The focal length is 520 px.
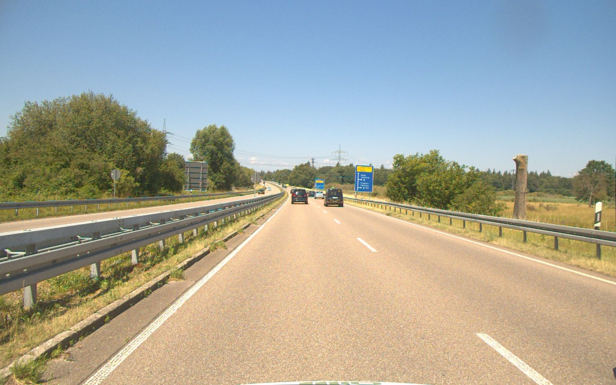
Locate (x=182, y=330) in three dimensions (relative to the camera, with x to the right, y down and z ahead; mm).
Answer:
(-1440, 1482, 5699)

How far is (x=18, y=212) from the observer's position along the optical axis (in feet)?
90.7

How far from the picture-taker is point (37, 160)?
42.0 m

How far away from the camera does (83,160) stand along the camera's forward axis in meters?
46.6

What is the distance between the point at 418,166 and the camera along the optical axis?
173ft

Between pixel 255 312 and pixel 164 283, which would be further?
pixel 164 283

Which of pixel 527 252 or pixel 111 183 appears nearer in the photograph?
pixel 527 252

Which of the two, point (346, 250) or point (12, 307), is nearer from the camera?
point (12, 307)

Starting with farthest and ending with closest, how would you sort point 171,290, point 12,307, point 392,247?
point 392,247, point 171,290, point 12,307

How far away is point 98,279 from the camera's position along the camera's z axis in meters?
7.98

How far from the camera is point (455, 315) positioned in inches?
256

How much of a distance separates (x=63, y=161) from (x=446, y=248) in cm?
3918

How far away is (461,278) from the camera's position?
9392 mm

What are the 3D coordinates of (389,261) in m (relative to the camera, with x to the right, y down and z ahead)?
(1.74, 1.54, 11.68)

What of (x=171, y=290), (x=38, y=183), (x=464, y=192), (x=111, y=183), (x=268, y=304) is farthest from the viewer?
(x=111, y=183)

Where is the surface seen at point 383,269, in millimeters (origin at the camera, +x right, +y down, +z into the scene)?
(1383, 1515, 10227)

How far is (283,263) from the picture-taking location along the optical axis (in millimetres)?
11130

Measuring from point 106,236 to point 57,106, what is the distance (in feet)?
158

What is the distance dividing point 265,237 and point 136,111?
144 feet

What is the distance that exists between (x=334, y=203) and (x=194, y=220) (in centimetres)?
3810

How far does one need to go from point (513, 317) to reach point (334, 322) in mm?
2269

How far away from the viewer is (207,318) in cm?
620

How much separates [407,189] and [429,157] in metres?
4.31
